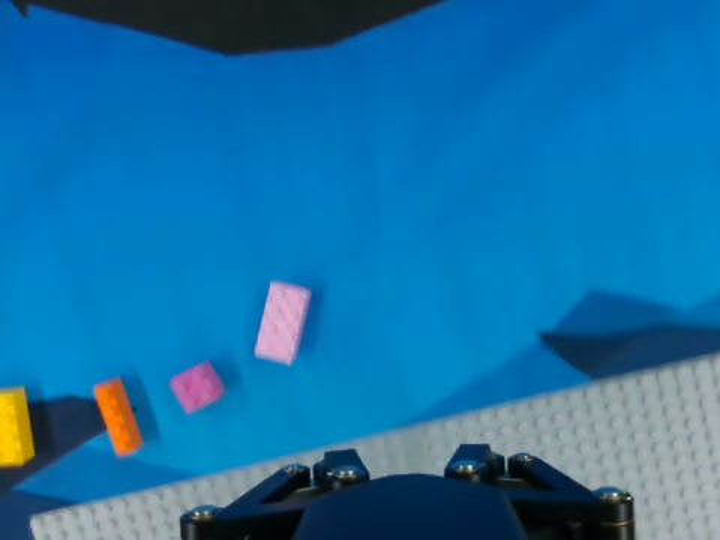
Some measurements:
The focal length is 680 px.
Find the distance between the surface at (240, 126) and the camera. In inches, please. Its depth is about 11.6 inches.
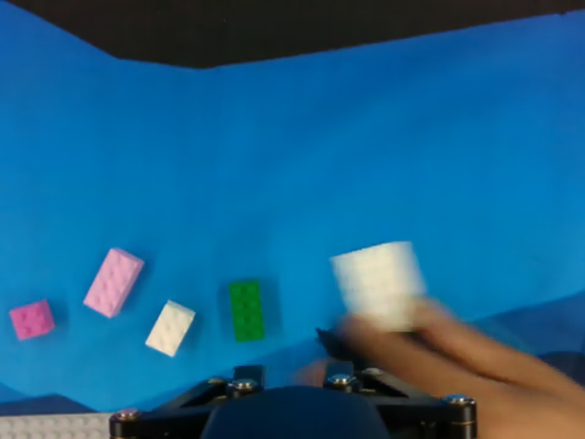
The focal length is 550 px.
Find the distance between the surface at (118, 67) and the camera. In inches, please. Its depth is about 11.3 inches.
